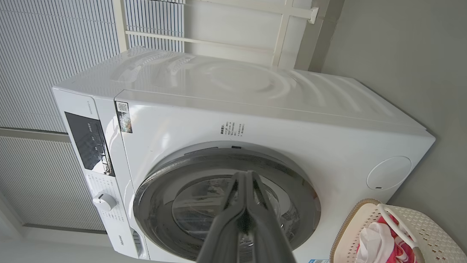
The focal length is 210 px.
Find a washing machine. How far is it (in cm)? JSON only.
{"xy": [179, 118], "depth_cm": 42.1}
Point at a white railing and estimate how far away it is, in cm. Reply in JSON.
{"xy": [285, 9], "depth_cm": 103.2}
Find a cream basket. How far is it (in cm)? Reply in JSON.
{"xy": [443, 262], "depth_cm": 34.6}
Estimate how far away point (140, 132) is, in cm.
44.3
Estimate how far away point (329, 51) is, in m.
1.010
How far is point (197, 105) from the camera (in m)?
0.426
